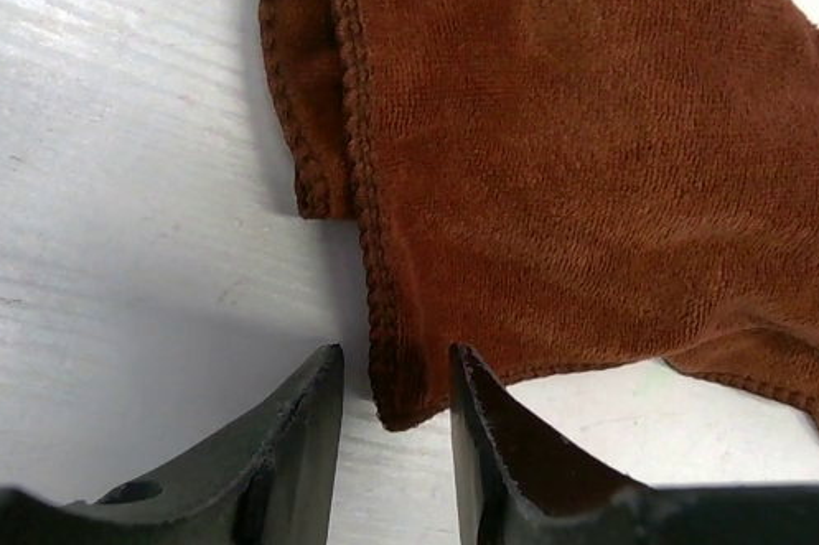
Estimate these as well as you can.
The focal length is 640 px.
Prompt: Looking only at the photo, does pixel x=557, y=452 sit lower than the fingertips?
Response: Yes

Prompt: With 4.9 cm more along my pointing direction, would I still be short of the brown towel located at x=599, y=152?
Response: No

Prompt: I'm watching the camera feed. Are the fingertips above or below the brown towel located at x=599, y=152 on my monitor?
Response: Below

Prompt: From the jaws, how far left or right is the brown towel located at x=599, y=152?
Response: 4.6 cm right

